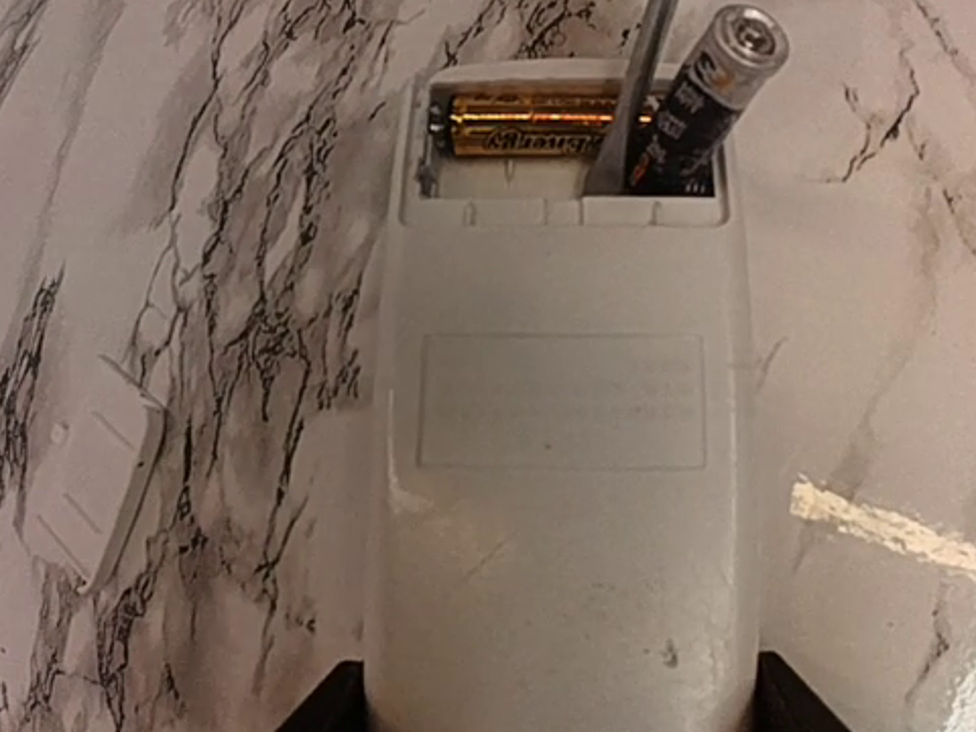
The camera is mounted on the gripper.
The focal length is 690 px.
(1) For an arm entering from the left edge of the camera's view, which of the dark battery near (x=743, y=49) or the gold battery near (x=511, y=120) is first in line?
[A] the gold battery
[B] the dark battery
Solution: [A] the gold battery
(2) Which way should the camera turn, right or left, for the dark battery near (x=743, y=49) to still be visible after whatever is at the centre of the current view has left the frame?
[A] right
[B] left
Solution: [A] right
